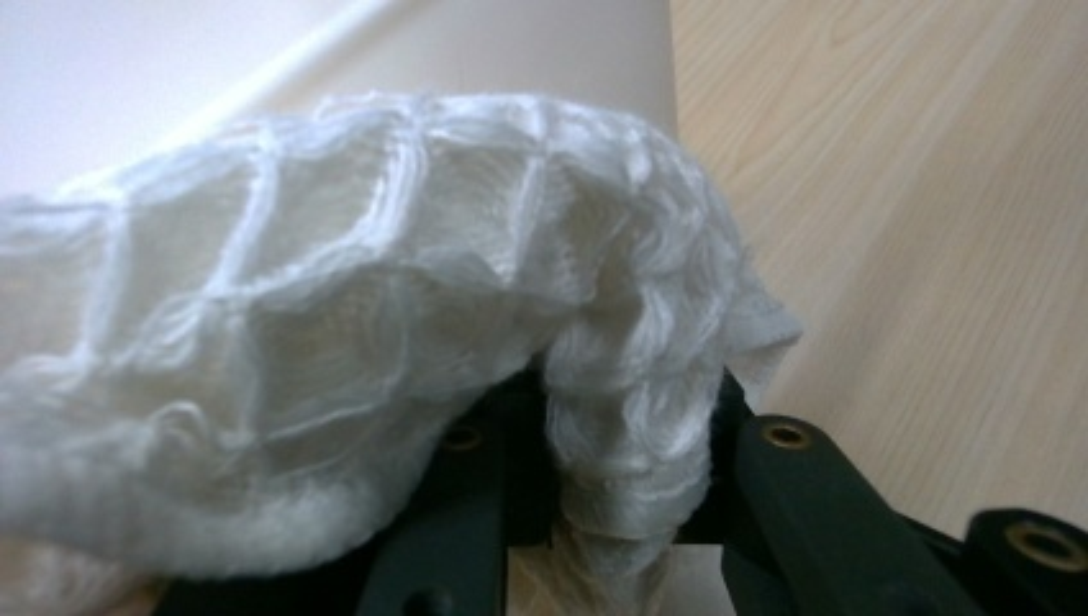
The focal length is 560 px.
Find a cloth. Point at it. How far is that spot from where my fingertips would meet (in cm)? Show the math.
Where the fingertips would meet: at (591, 345), depth ≈ 11.4 cm
Cloth: at (280, 288), depth ≈ 5.0 cm
Forward = object depth − fingertip depth = 5.0 − 11.4 = -6.4 cm
Right of the fingertips ≈ -3.3 cm
Down from the fingertips ≈ -0.9 cm
Distance = √(forward² + right² + down²) = √((-6.4)² + (-3.3)² + (-0.9)²) = 7.3 cm
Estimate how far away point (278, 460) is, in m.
0.052
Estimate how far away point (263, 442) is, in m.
0.051
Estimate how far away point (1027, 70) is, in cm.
22.2
